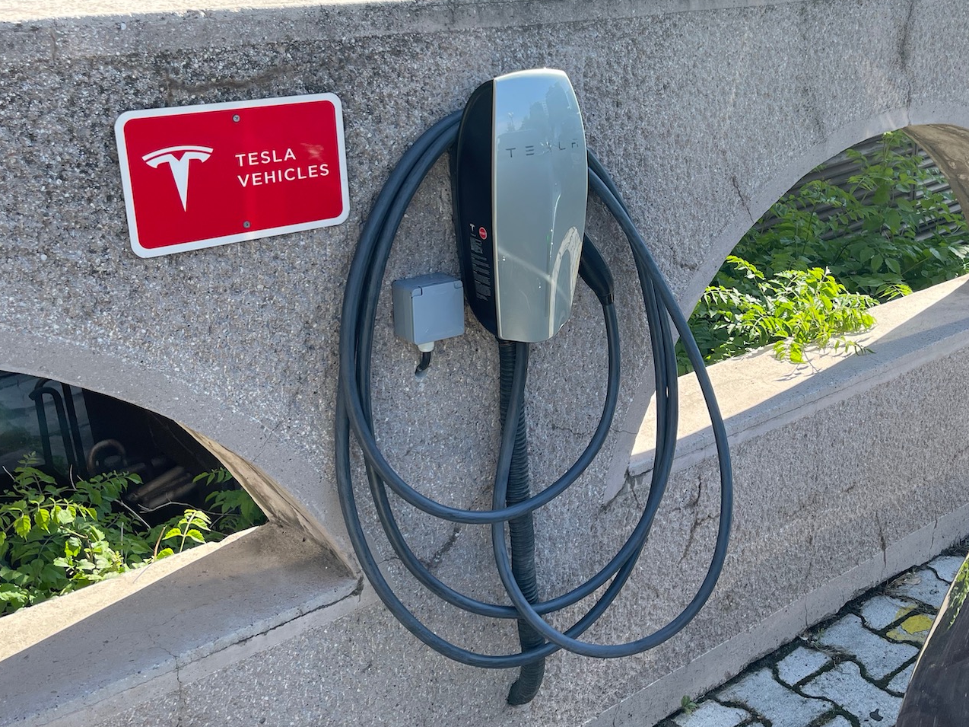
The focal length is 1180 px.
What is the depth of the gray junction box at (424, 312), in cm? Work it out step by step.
Edge pixels: (428, 273), (428, 351)
True span ≈ 15.0 cm
Span in pixels = 351 − 273 = 78 px
Distance = focal length × true span ÷ span in pixels = 1180 × 15.0 ÷ 78 = 226.9 cm
